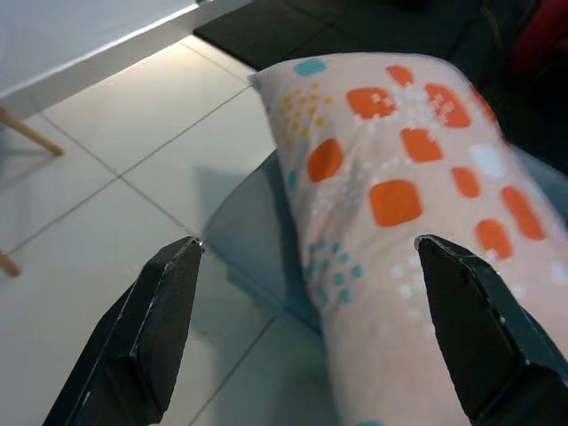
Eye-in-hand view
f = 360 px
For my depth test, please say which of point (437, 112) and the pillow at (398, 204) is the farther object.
point (437, 112)
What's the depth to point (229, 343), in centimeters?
~86.0 cm
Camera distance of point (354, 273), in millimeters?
~415 mm
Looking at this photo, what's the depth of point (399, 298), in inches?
~15.2 in
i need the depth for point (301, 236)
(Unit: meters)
~0.483 m
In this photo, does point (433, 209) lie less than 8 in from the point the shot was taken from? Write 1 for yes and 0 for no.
0
